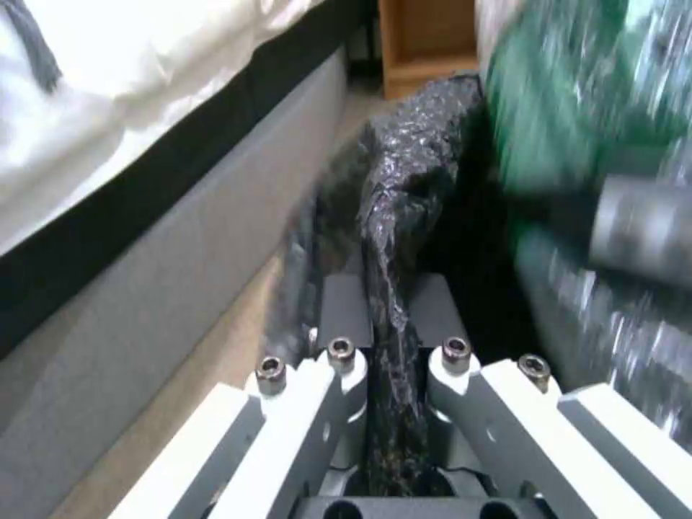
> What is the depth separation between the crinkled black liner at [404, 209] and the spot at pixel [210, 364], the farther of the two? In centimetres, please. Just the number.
45.5
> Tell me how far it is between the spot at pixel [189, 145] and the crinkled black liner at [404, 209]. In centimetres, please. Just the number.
50.0
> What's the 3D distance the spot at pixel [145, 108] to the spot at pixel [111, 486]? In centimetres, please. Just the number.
35.8
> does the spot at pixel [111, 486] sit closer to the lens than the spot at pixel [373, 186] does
no
